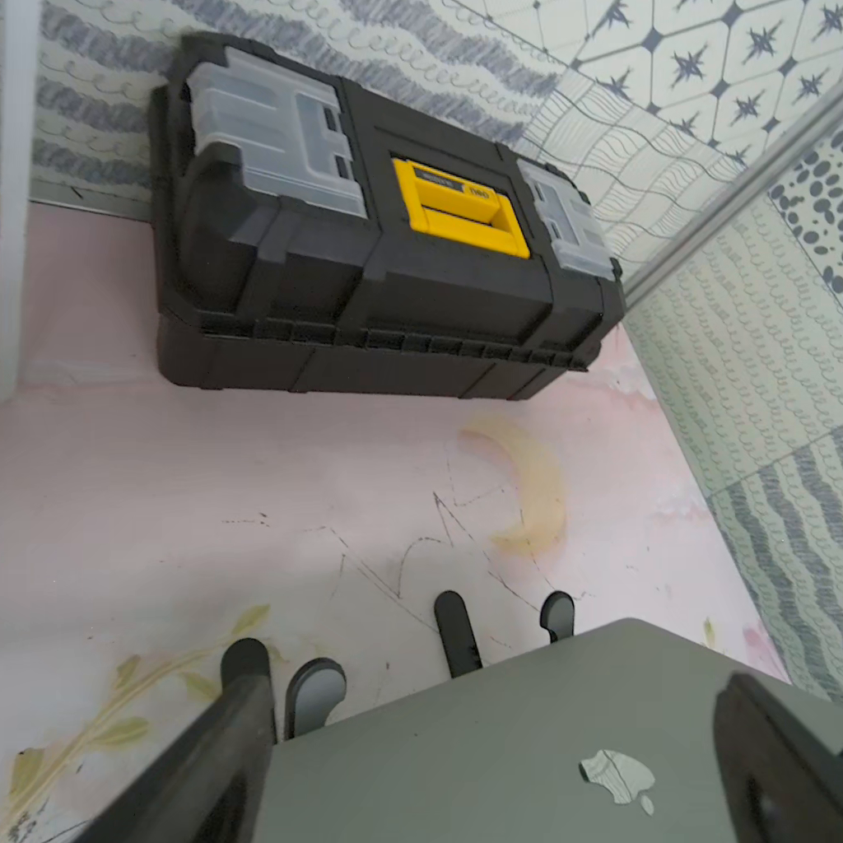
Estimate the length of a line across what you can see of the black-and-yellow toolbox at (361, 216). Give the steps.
True span ≈ 39.0 cm
Edge pixels: (153, 209), (597, 224)
Apparent span = √((597 − 153)² + (224 − 209)²) = 444 px
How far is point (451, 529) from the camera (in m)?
0.52
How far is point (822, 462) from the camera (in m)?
0.74
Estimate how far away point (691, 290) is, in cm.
89.2
